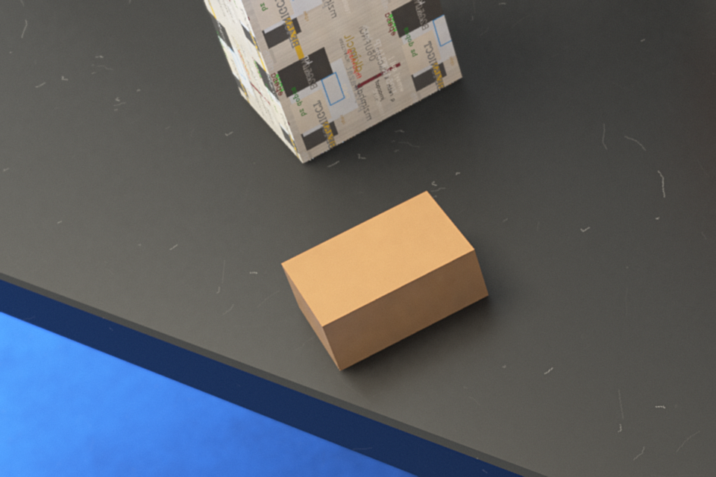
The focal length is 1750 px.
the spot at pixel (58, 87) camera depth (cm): 83.6
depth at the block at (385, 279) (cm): 63.4
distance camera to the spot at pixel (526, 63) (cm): 74.8
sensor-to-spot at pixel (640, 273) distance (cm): 63.4
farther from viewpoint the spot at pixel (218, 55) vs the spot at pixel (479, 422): spot at pixel (218, 55)
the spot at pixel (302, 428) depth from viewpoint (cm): 65.9
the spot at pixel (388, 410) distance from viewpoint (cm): 61.8
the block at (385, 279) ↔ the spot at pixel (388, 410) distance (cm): 4.8
